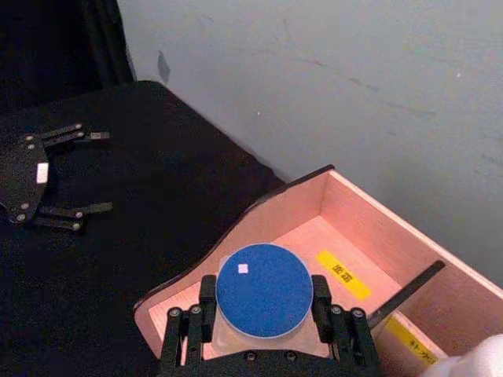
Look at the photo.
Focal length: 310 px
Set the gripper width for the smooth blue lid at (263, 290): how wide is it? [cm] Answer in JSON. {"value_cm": 4.6}
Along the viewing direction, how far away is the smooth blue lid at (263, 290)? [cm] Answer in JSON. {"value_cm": 14.5}
